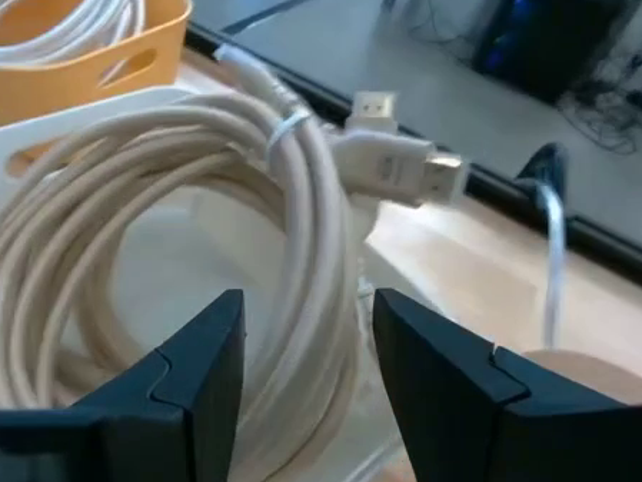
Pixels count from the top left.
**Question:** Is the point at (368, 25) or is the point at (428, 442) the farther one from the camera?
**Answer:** the point at (368, 25)

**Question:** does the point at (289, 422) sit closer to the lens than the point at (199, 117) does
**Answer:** yep

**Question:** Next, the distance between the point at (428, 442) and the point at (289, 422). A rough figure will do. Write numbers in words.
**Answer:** five centimetres

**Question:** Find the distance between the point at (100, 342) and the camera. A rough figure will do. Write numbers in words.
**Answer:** nineteen centimetres

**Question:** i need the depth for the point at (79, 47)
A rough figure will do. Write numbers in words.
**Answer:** twenty-seven centimetres

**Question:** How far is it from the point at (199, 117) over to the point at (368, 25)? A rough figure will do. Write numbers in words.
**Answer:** two hundred sixty-seven centimetres

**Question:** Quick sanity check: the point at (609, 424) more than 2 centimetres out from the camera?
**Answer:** yep

